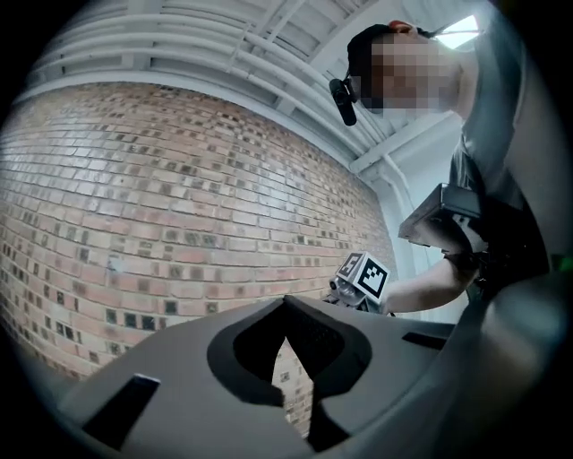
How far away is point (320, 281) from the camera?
2.349 ft

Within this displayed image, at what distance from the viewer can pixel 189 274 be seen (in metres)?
0.40

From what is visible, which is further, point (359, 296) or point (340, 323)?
point (359, 296)

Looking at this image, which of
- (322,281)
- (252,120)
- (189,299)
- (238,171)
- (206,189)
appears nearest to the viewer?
(189,299)

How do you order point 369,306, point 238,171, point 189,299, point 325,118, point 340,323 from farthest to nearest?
point 325,118, point 238,171, point 189,299, point 369,306, point 340,323

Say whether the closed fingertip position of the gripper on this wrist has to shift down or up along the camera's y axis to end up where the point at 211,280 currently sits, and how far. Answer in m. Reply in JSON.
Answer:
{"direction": "down", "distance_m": 0.135}

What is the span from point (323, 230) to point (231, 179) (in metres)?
0.63

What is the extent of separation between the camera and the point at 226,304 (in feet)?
1.42

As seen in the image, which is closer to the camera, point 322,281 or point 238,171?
point 238,171

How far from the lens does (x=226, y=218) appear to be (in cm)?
53.6

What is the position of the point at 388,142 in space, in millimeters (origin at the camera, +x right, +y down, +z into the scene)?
(1222, -1024, 1238)

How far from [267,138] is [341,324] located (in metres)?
1.08

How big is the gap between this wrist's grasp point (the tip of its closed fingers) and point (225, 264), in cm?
44.7

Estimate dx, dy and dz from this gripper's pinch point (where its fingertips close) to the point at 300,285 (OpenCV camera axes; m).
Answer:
(0.060, 0.231, 0.524)

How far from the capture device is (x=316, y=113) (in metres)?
1.04

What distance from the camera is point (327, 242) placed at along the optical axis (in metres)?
0.85

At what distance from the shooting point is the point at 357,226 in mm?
1183

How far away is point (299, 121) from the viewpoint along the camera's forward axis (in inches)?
50.17

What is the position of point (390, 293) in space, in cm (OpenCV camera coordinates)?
(19.0, 12.0, 19.6)

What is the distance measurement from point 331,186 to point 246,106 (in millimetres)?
1004

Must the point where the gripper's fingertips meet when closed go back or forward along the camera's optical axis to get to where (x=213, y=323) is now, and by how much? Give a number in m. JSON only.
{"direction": "back", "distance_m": 0.048}

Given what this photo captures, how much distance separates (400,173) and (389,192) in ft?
1.51

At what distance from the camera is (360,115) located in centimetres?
102.4

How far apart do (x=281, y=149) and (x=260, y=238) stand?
70.3 centimetres

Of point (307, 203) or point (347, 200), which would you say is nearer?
point (307, 203)

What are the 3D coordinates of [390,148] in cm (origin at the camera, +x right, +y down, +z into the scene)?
(122.8, -93.8, 121.9)

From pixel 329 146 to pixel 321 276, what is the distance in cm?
153.2
